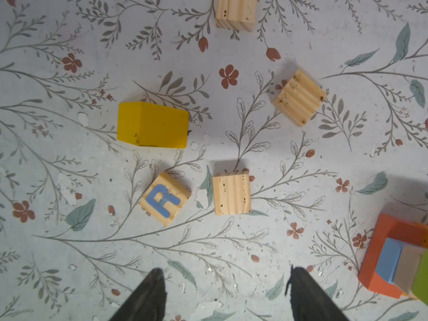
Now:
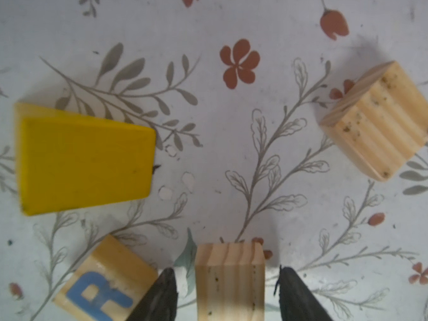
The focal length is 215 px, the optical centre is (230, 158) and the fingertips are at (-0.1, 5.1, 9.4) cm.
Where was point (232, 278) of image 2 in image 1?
[232, 183]
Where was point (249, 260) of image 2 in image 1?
[240, 173]
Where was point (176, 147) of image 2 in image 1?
[199, 120]
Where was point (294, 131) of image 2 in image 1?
[259, 107]
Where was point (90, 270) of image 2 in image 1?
[158, 183]
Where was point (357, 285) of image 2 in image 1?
[306, 195]
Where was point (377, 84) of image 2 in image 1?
[292, 79]
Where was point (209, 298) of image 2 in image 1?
[220, 197]
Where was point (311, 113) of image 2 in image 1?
[267, 97]
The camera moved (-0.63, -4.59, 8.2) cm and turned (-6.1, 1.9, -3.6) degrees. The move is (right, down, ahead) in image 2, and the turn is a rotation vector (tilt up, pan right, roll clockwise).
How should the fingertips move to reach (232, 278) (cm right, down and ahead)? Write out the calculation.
In image 1: (232, 183)
Lens distortion: small
With the camera's turn undone = (232, 183) rotated by (6.1, -1.9, 3.6) degrees = (224, 160)
Shift in y = 160 - 278 = -118 px
Pixels from centre = 160 - 158 = 2 px
Depth = (focal length * move down - pixels from centre * move ahead) / shift = (215 * (-4.59) - 2 * 8.2) / (-118) = (-986.85 - 16.4) / (-118) = -1003.25 / (-118) = 8.5 cm
Right of the camera ≈ 0.1 cm
Down from the camera ≈ 4.4 cm
From the fingertips = (right, down, depth) - fingertips = (0.1, 4.4, 8.5) - (-0.1, 5.1, 9.4) = (0.2, -0.7, -0.9) cm
Would the fingertips close on that exact spot? maybe
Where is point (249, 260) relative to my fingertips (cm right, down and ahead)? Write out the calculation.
In image 1: (240, 173)
Lens distortion: small
With the camera's turn undone = (240, 173) rotated by (6.1, -1.9, 3.6) degrees = (233, 150)
Shift in y = 150 - 260 = -110 px
Pixels from centre = 150 - 158 = -8 px
Depth = (focal length * move down - pixels from centre * move ahead) / shift = (215 * (-4.59) - (-8) * 8.2) / (-110) = (-986.85 - (-65.6)) / (-110) = -921.25 / (-110) = 8.4 cm
Right of the camera ≈ 0.8 cm
Down from the camera ≈ 3.7 cm
From the fingertips = (right, down, depth) - fingertips = (0.8, 3.7, 8.4) - (-0.1, 5.1, 9.4) = (0.9, -1.4, -1.0) cm
Would the fingertips close on that exact spot? maybe
